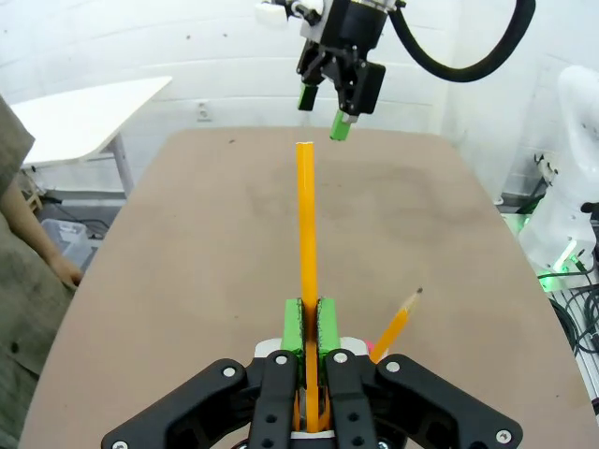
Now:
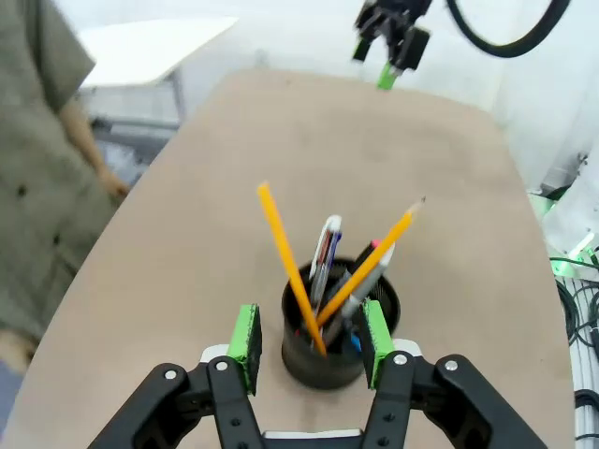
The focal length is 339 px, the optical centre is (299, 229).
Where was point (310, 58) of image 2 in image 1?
[252, 107]
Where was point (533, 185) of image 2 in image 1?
[494, 197]
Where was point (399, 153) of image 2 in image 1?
[363, 204]
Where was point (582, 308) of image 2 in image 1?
[577, 317]
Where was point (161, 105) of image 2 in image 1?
[107, 174]
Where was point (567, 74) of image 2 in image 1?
[512, 79]
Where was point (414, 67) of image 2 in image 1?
[369, 112]
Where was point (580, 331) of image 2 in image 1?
[581, 341]
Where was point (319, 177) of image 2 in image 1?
[281, 247]
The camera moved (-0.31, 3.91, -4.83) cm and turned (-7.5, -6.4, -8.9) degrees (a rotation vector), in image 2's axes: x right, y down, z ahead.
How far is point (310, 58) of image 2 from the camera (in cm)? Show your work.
Same point in image 1: (252, 107)
Lens distortion: too large to triangulate
Depth ~ 146.4 cm
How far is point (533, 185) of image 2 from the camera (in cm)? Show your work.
Same point in image 1: (494, 197)
Lens distortion: too large to triangulate
Depth ~ 164.7 cm
